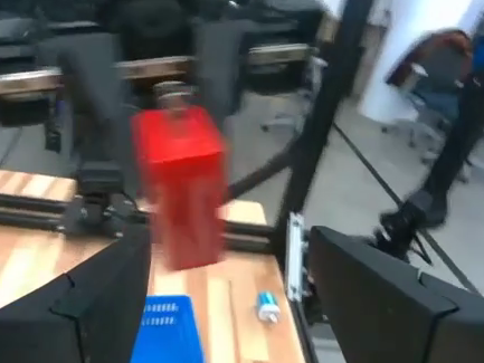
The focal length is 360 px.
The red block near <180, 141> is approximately 1.2 inches in width.
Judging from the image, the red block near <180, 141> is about 2.5 inches long.
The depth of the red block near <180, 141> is 5.3 inches.
